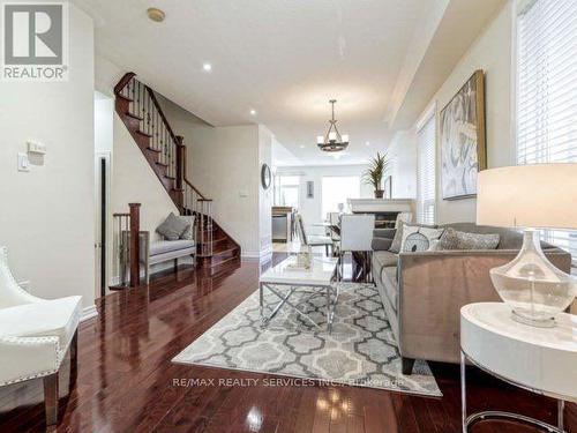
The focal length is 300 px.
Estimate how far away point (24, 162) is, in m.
2.252
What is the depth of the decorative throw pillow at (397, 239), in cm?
348.4
